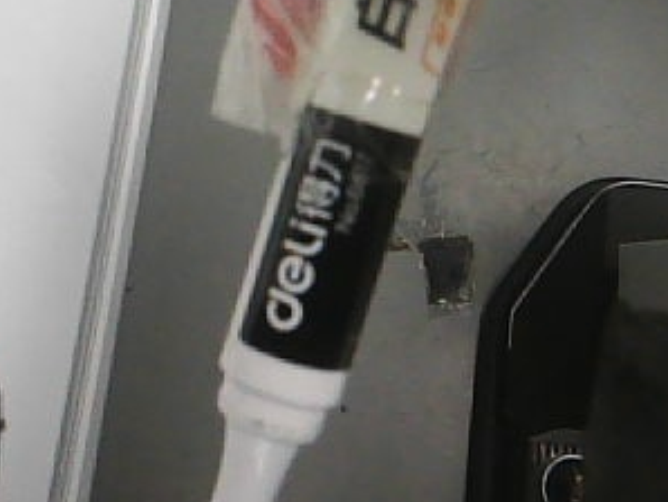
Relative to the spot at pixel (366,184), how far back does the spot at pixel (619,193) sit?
Roughly 34.0 inches.
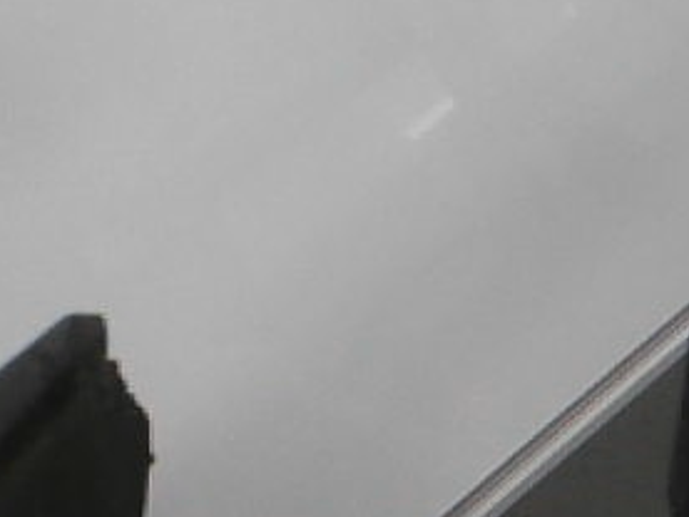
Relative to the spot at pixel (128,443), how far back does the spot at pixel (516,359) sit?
Roughly 12.0 inches.
